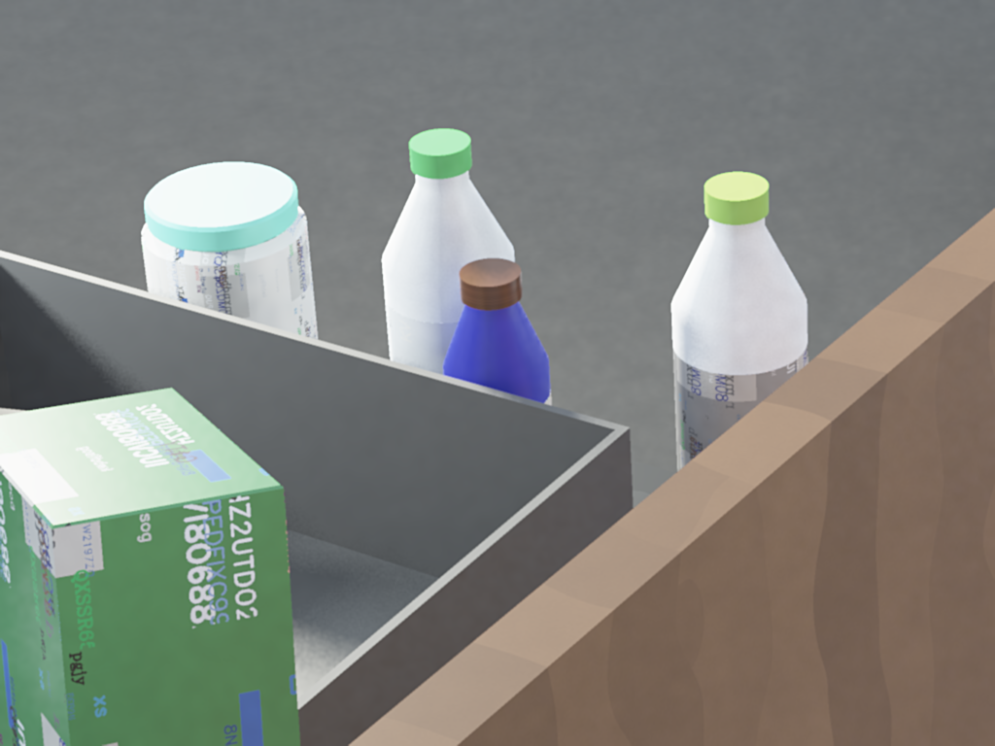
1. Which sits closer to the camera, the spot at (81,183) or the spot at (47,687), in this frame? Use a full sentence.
In the depth comparison of the spot at (81,183) and the spot at (47,687), the closer one is the spot at (47,687).
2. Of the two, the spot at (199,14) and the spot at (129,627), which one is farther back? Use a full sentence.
Comparing the spot at (199,14) with the spot at (129,627), the object at greater depth is the spot at (199,14).
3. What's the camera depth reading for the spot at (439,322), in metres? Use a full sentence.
The distance from the camera to the spot at (439,322) is 1.59 metres.
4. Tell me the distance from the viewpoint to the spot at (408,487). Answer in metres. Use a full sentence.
The estimated depth of the spot at (408,487) from the camera is 1.60 metres.
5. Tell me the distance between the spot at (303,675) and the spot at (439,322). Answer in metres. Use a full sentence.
The spot at (303,675) and the spot at (439,322) sit about 0.19 metres from each other.
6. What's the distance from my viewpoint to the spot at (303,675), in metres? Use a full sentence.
In camera coordinates, the spot at (303,675) has a depth of 1.55 metres.
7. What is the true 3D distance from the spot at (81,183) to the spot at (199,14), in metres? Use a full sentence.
From the spot at (81,183) to the spot at (199,14) it is 0.52 metres.
